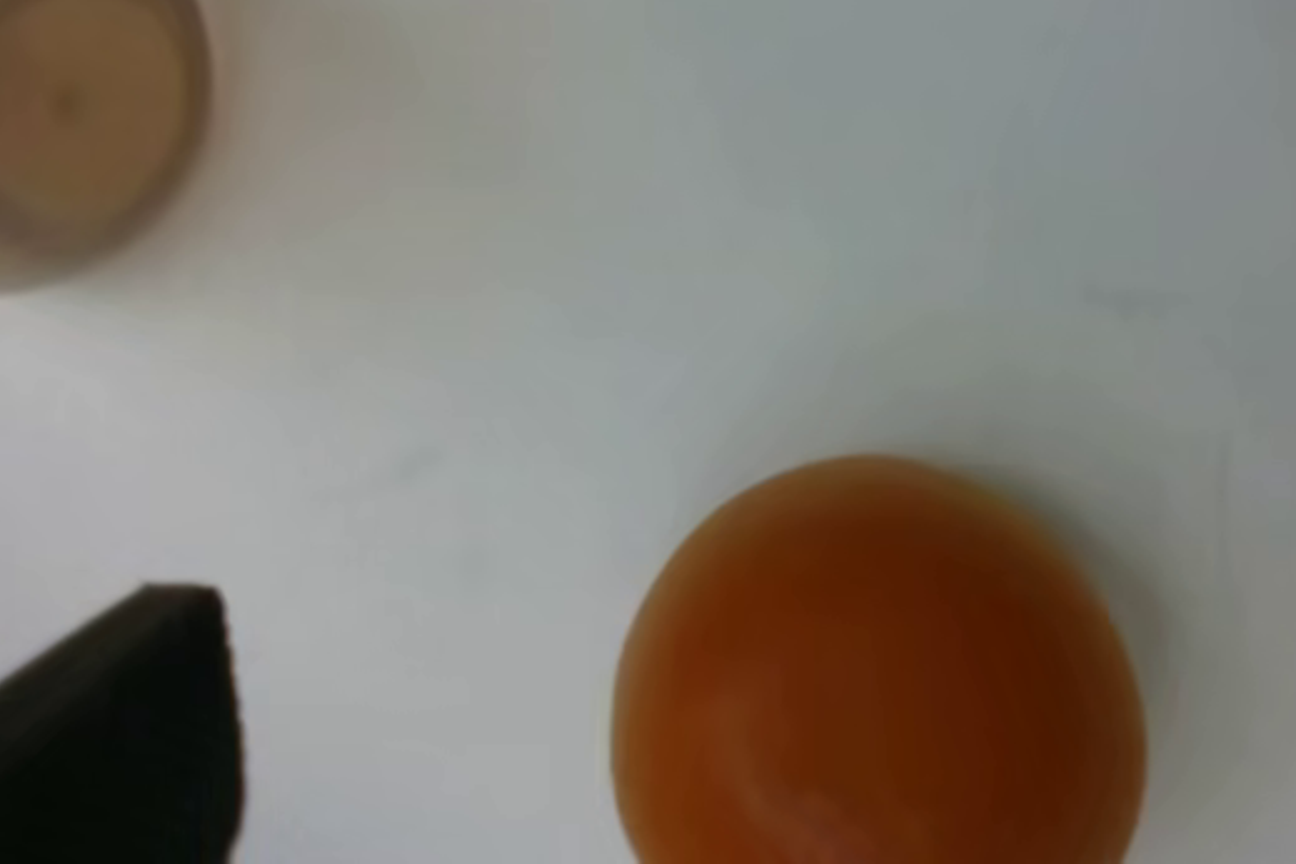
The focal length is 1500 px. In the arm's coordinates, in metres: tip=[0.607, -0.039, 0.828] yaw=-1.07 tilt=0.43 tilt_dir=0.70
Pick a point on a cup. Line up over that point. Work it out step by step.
Cup: pixel (78, 93)
Going straight down, the gripper lands at: (874, 543)
Offset right in the image ~ -0.103 m
Offset up in the image ~ 0.056 m
Image right, in the arm's axes = (cos(yaw), sin(yaw)) = (cos(-1.07), sin(-1.07)) = (0.480, -0.877)
Image up, in the arm's axes = (-sin(yaw), cos(yaw)) = (0.877, 0.480)
Move = offset right * image right + offset up * image up = -0.103 * (0.480, -0.877) + 0.056 * (0.877, 0.480) = (0.000, 0.117) m
Target = tip + move = (0.607, -0.039) + (0.000, 0.117) = (0.607, 0.078) m
Length of the move = sqrt(0.000**2 + 0.117**2) = 0.117 m
Lined up already (within 0.02 m)? 0.117 >= 0.02, so no
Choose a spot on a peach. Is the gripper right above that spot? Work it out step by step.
Peach: pixel (877, 662)
Going straight down, the gripper lands at: (874, 543)
Offset right in the image ~ 0.000 m
Offset up in the image ~ -0.013 m
Image right, in the arm's axes = (cos(yaw), sin(yaw)) = (cos(-1.07), sin(-1.07)) = (0.480, -0.877)
Image up, in the arm's axes = (-sin(yaw), cos(yaw)) = (0.877, 0.480)
Move = offset right * image right + offset up * image up = 0.000 * (0.480, -0.877) + (-0.013) * (0.877, 0.480) = (-0.011, -0.006) m
Target = tip + move = (0.607, -0.039) + (-0.011, -0.006) = (0.596, -0.045) m
Length of the move = sqrt((-0.011)**2 + (-0.006)**2) = 0.013 m
Lined up (within 0.02 m)? 0.013 < 0.02, so yes
